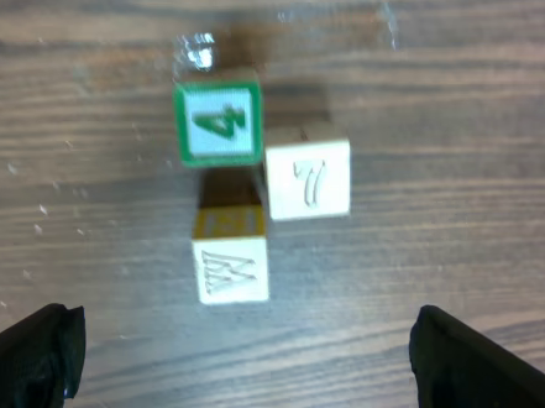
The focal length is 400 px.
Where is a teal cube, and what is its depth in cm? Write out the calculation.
Position in the image: (215, 105)
Opposite edges: (177, 124), (262, 123)
Apparent span = √((262 - 177)² + (124 - 123)²) = 85 px
Physical span ≈ 3.0 cm
Depth = focal length · physical span / apparent span = 400 · 3.0 / 85 = 14.1 cm
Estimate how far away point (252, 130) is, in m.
0.141
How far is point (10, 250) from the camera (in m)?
0.195
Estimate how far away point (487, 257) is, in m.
0.192
